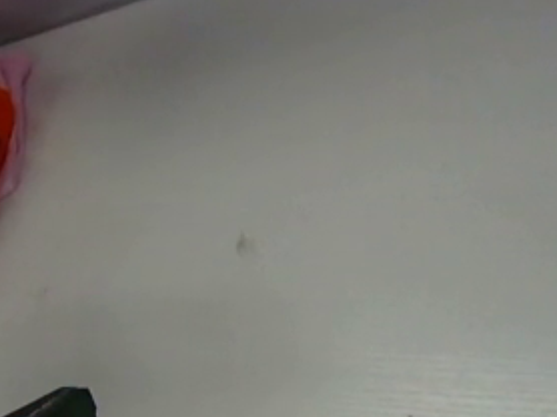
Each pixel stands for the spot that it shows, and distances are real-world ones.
| dist the spot at pixel column 369, row 229 to the spot at pixel column 361, row 47 | 0.145 m |
| distance camera to the spot at pixel column 361, row 47 | 0.545 m |
| distant one of the spot at pixel column 339, row 257, the spot at pixel column 81, row 209 | The spot at pixel column 81, row 209 |
